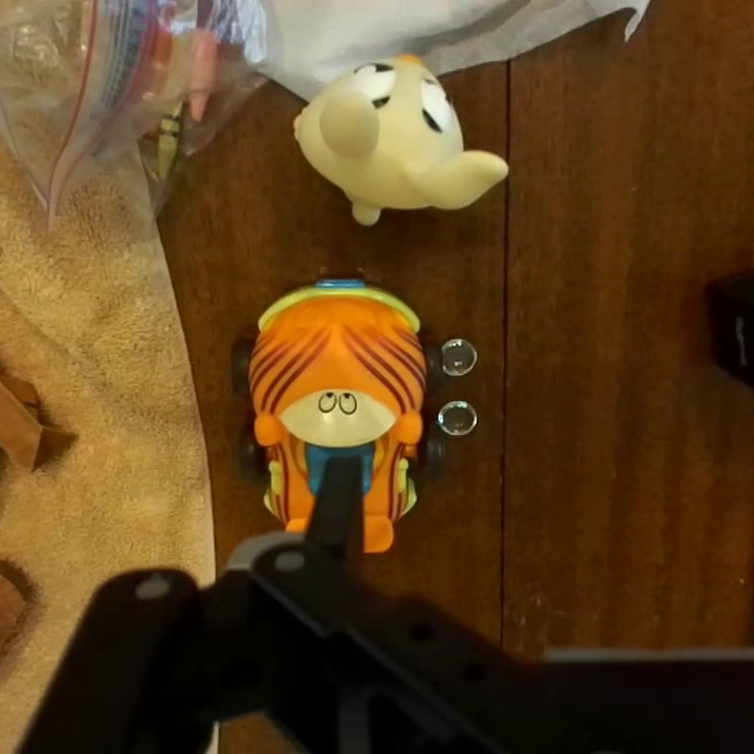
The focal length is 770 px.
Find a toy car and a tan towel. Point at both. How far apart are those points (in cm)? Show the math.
Toy car: pixel (331, 373), depth ~ 30.9 cm
Tan towel: pixel (108, 514), depth ~ 39.0 cm
Difference across the image ~ 14.2 cm
Depth difference = 39.0 - 30.9 = 8.1 cm
Total distance = sqrt(difference across the image**2 + depth difference**2) = sqrt(14.2**2 + 8.1**2) = 16.3 cm
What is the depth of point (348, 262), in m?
0.37
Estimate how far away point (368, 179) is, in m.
0.28
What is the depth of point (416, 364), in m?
0.33
